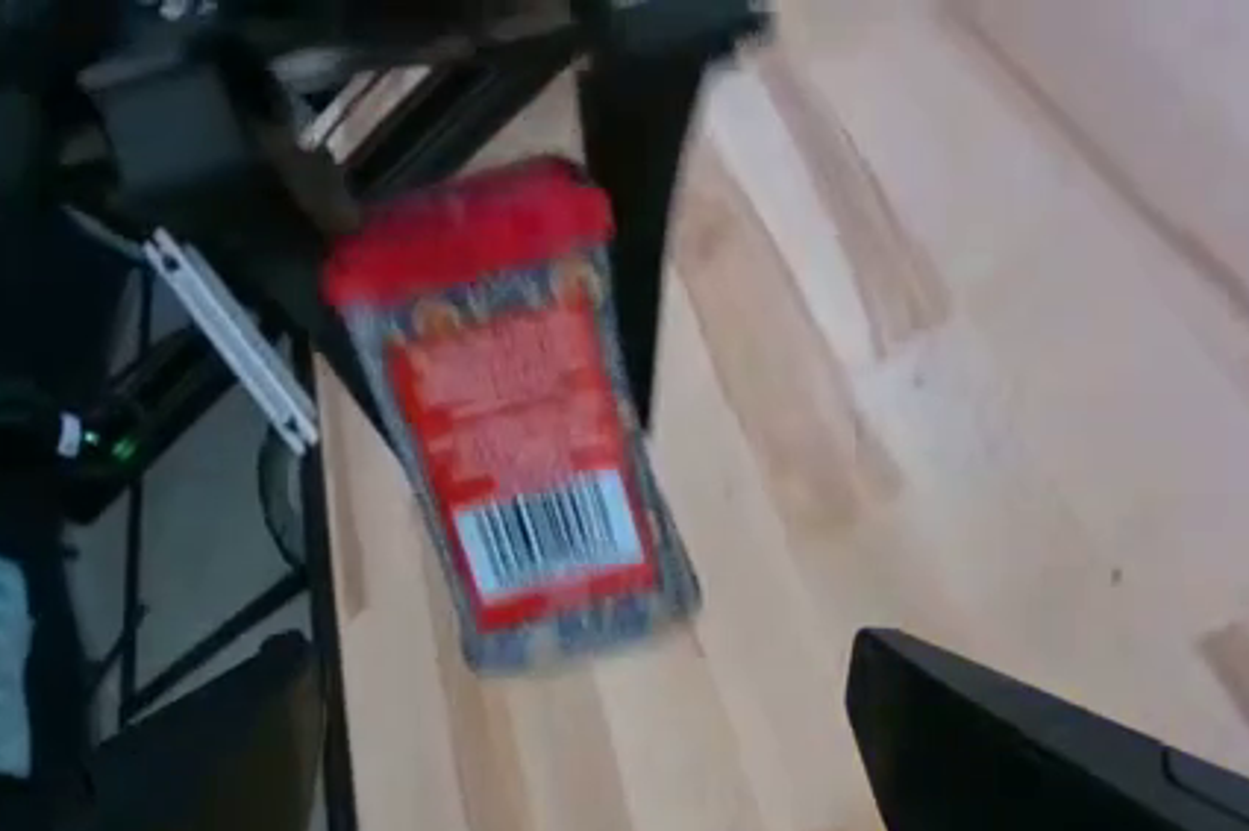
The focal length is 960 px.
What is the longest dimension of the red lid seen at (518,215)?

Around 44 mm, longest side.

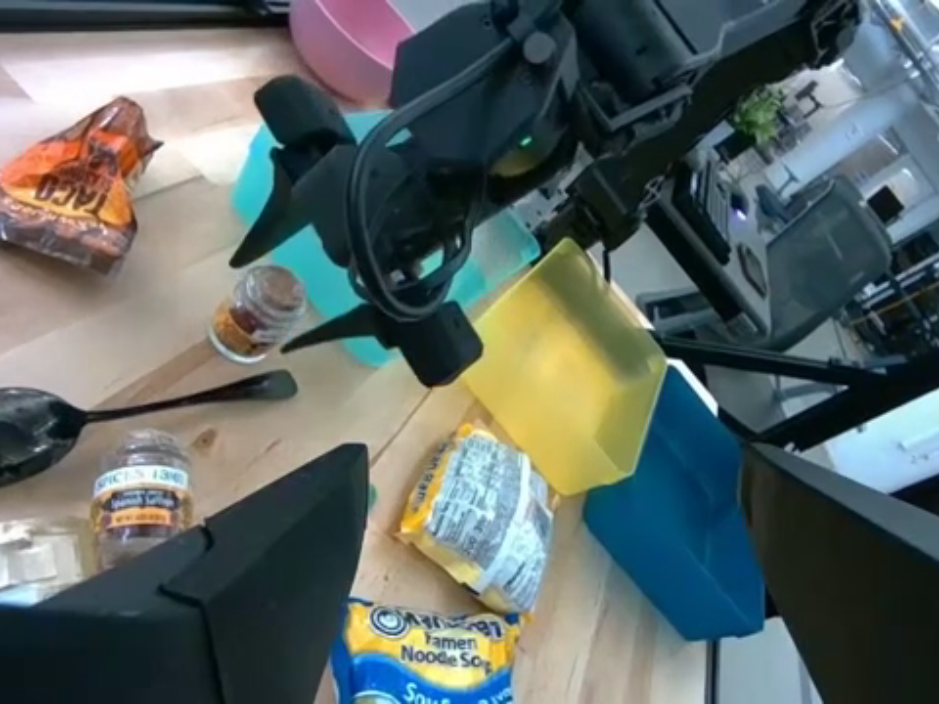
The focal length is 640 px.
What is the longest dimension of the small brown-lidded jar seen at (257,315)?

Around 66 mm, longest side.

